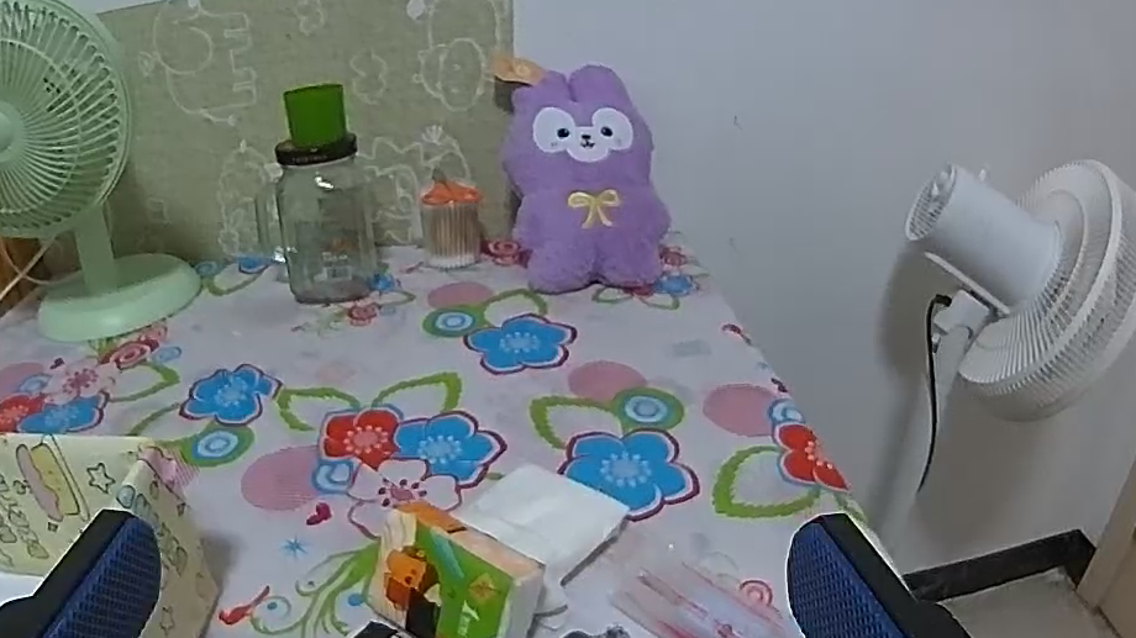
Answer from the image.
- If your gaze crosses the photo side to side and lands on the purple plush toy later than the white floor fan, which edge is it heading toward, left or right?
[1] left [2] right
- 1
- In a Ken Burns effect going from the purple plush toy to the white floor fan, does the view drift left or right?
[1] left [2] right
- 2
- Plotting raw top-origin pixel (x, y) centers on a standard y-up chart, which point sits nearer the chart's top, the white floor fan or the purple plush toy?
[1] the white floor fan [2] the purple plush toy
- 1
